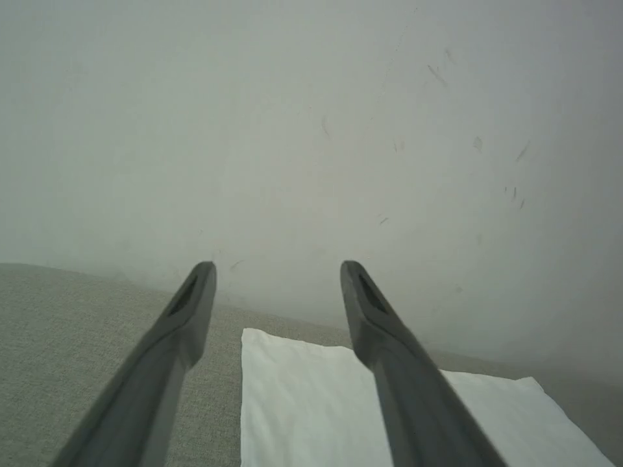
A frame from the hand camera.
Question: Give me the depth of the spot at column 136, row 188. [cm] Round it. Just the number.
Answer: 44

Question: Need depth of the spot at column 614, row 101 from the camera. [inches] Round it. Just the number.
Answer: 15

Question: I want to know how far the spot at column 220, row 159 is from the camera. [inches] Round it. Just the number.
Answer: 17

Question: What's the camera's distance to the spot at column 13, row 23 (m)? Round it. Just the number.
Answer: 0.34

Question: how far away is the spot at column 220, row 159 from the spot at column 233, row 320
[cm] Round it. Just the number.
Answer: 21

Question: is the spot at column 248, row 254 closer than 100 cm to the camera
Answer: yes

